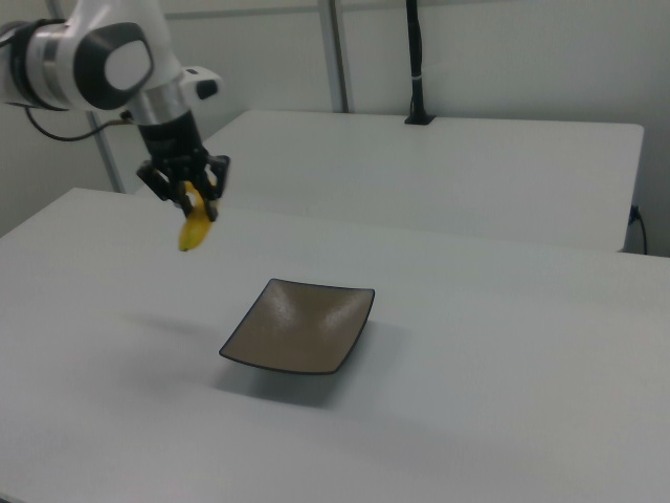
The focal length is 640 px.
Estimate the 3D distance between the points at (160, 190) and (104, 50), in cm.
27.1
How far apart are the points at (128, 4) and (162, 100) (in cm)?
12.0
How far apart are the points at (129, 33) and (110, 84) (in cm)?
6.7
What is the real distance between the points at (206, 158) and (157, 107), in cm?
10.9
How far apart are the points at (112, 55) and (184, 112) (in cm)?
17.2
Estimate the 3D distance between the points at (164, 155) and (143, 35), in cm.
16.5
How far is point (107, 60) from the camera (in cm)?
69.5
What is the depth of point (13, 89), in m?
0.734
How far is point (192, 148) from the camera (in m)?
0.867
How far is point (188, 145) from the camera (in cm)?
86.2
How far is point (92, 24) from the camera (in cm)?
70.0
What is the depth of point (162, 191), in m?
0.931
